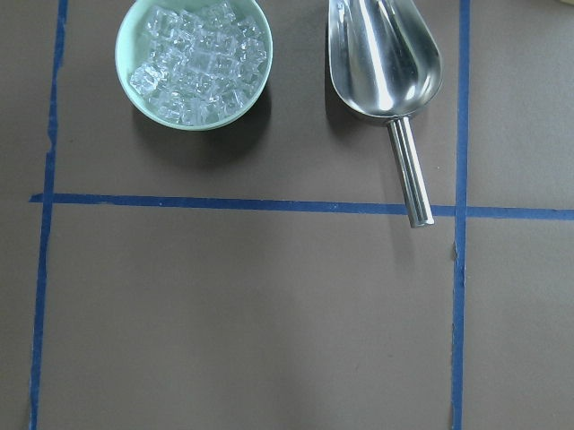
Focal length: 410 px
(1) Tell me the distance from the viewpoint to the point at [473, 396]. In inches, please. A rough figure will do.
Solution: 15 inches
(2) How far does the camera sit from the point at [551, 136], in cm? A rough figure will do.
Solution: 39 centimeters
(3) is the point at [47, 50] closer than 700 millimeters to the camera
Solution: yes
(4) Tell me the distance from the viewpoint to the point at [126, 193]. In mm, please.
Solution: 405 millimeters
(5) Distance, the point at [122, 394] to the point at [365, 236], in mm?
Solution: 277 millimeters
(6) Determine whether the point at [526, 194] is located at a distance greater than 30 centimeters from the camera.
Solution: yes
